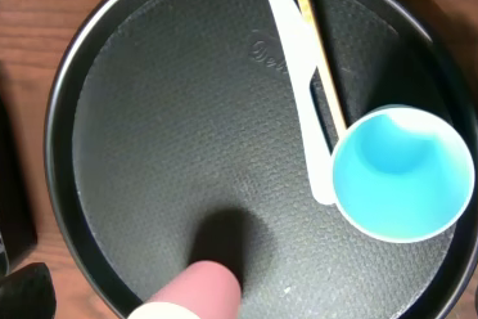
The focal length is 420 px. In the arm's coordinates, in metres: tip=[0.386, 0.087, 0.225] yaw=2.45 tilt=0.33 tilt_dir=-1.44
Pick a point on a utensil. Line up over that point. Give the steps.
Utensil: at (292, 28)
Where the gripper would land: (331, 152)
Error right in the image ≈ -0.037 m
Error up in the image ≈ 0.073 m
Image right, in the arm's axes = (cos(yaw), sin(yaw)) = (cos(2.45), sin(2.45)) = (-0.770, 0.638)
Image up, in the arm's axes = (-sin(yaw), cos(yaw)) = (-0.638, -0.770)
Move = error right * image right + error up * image up = -0.037 * (-0.770, 0.638) + 0.073 * (-0.638, -0.770) = (-0.018, -0.080) m
New position = tip + move = (0.386, 0.087) + (-0.018, -0.080) = (0.368, 0.007) m
Distance to move = sqrt((-0.018)^2 + (-0.080)^2) = 0.082 m
Lined up already (within 0.02 m)? 0.082 >= 0.02, so no
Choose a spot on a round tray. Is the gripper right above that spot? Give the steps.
Round tray: at (175, 165)
Where the gripper would land: (331, 152)
Error right in the image ≈ -0.139 m
Error up in the image ≈ -0.037 m
Image right, in the arm's axes = (cos(yaw), sin(yaw)) = (cos(2.45), sin(2.45)) = (-0.770, 0.638)
Image up, in the arm's axes = (-sin(yaw), cos(yaw)) = (-0.638, -0.770)
Move = error right * image right + error up * image up = -0.139 * (-0.770, 0.638) + (-0.037) * (-0.638, -0.770) = (0.131, -0.060) m
New position = tip + move = (0.386, 0.087) + (0.131, -0.060) = (0.517, 0.027) m
Distance to move = sqrt(0.131^2 + (-0.060)^2) = 0.144 m
Lined up (within 0.02 m)? 0.144 >= 0.02, so no
